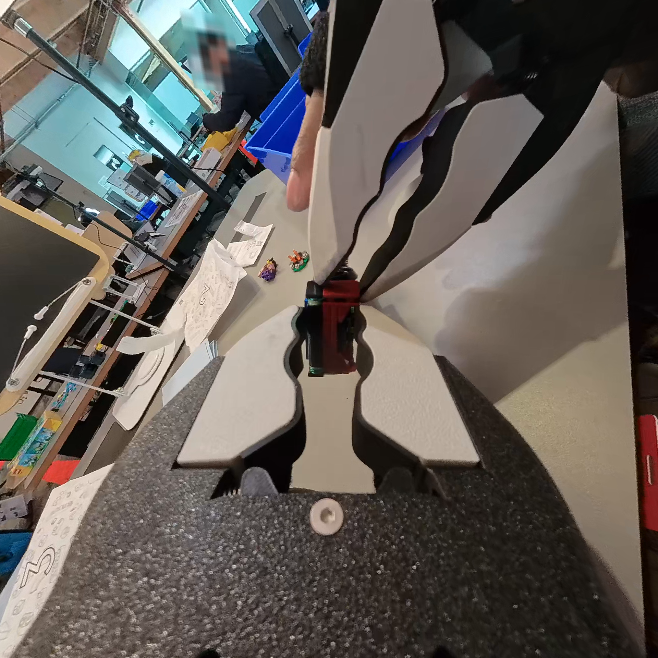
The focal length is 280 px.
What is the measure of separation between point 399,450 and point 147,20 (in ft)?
26.11

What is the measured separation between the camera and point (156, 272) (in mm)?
1696

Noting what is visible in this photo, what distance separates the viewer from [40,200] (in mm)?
1263

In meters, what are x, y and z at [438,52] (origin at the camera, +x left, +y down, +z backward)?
(-0.033, -0.084, -0.084)

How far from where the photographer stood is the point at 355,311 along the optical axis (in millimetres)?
123

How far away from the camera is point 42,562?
1.008 feet

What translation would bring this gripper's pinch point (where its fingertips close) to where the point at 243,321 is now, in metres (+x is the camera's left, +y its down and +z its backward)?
(0.128, -0.001, -0.272)

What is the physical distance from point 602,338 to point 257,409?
18.9 cm

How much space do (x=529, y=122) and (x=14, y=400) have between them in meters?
0.70

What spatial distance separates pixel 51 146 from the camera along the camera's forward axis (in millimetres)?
4905

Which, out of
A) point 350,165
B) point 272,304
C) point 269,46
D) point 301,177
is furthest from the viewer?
point 269,46

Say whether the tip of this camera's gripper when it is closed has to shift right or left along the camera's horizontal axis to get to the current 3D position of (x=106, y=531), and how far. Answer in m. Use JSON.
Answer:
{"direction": "left", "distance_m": 0.040}

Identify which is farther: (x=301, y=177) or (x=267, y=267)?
(x=267, y=267)

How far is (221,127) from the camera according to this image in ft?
6.16

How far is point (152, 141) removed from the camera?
67.0 centimetres

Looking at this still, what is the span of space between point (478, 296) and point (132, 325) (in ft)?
5.77

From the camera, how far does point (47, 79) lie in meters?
4.80

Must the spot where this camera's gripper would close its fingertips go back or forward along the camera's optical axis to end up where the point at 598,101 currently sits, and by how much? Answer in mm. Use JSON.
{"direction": "forward", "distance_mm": 79}

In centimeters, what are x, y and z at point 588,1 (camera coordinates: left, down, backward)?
(-7.6, -9.7, -8.1)

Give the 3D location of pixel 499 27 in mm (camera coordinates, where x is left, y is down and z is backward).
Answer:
(-54, -96, -88)

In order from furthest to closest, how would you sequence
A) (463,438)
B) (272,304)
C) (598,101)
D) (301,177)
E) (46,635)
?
(272,304) → (598,101) → (301,177) → (463,438) → (46,635)

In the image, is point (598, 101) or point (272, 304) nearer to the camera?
point (598, 101)

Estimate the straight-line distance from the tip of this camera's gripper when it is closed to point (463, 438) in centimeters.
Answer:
9.1

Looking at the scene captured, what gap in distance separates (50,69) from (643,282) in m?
8.24

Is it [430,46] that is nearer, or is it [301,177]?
[430,46]

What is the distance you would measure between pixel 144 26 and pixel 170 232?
6053 millimetres

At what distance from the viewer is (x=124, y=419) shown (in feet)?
1.65
